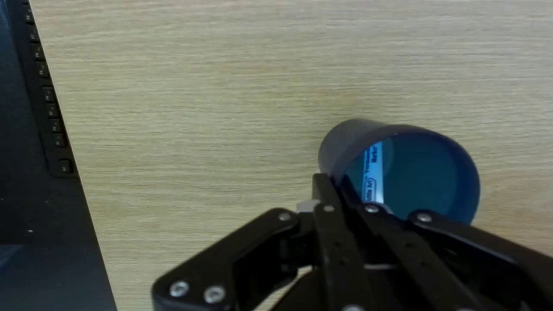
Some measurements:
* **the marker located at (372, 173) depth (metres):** 0.18
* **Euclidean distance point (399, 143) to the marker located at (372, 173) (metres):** 0.04
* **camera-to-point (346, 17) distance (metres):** 0.23
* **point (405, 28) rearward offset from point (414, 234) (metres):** 0.13
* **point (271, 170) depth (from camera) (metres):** 0.28
